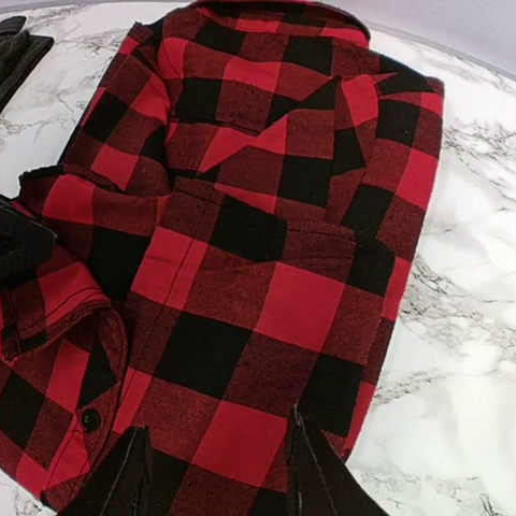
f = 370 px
- What planar move lines the claw up with the plaid shirt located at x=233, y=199, no forward motion?
1) right 15 millimeters, down 27 millimeters
2) right 15 millimeters, up 27 millimeters
- 2)
- How far is the button located at x=90, y=419 from where the fingertips are?
1) 125 millimeters
2) 88 millimeters
- 1)
- Moving forward 60 millimeters along where it's aimed, does the hand stay short of the plaid shirt?
1) Yes
2) No
- 1)
